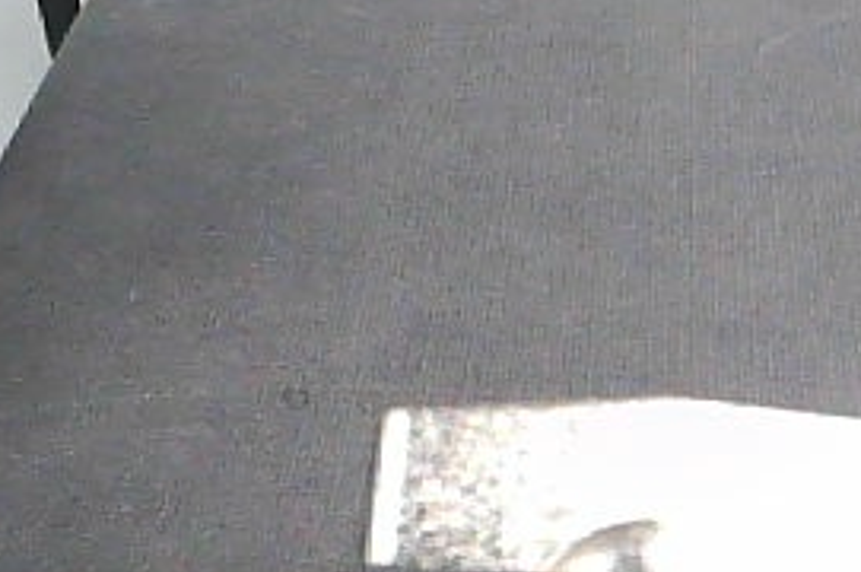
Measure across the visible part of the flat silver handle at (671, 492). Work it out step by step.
Actual size ≈ 1.3 cm
Edge pixels: (668, 561), (677, 399)
Size in the image = √((677 − 668)² + (561 − 399)²) = 162 px
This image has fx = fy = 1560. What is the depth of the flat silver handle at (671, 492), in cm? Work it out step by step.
Depth = focal length × actual size / size in the image = 1560 × 1.3 / 162 = 12.5 cm
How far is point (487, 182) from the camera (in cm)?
56.9
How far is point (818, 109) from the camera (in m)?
0.605
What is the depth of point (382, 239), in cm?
54.5
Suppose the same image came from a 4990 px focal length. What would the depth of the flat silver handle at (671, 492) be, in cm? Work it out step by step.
Depth = focal length × actual size / size in the image = 4990 × 1.3 / 162 = 40.0 cm
